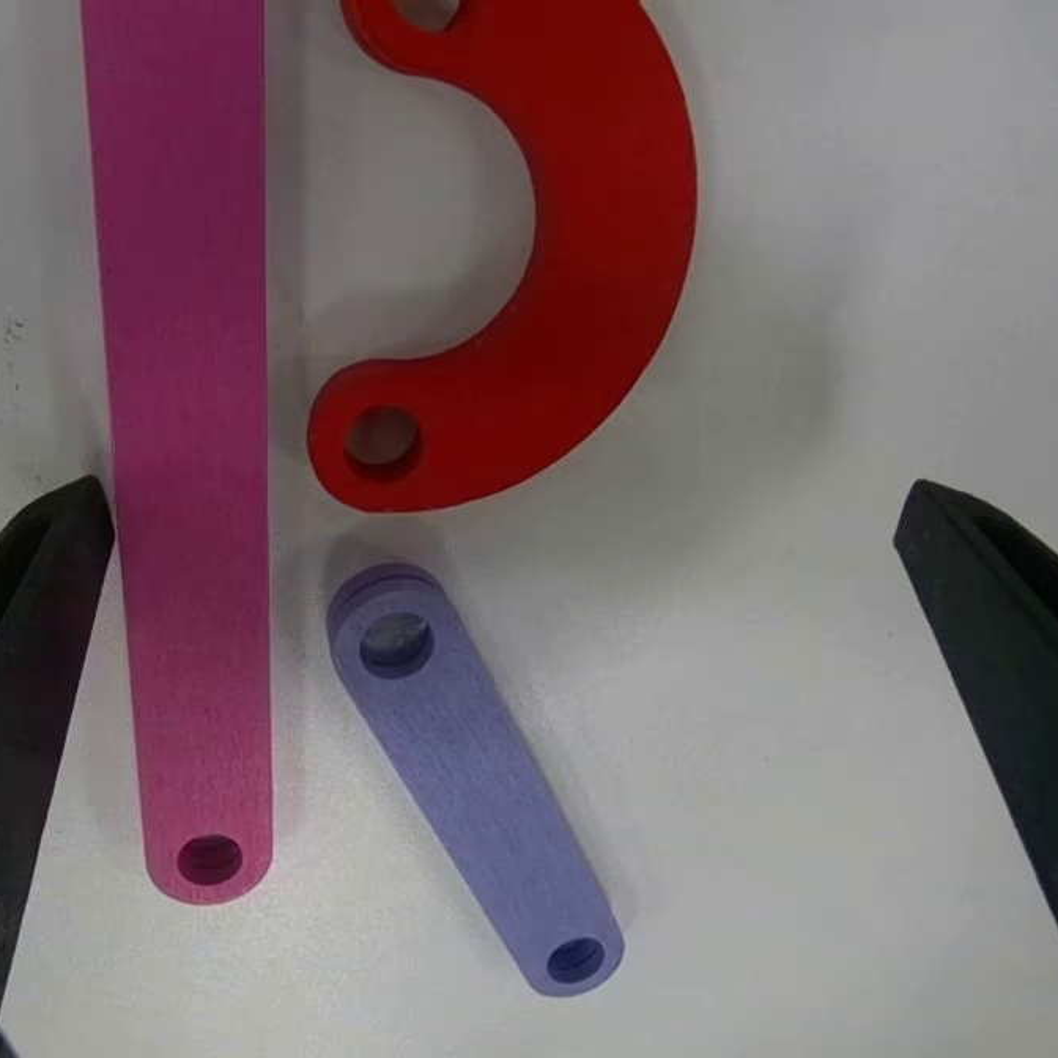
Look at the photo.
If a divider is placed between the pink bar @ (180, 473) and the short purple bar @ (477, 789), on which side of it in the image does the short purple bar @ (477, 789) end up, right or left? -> right
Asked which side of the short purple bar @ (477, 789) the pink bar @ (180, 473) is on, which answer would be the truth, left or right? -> left
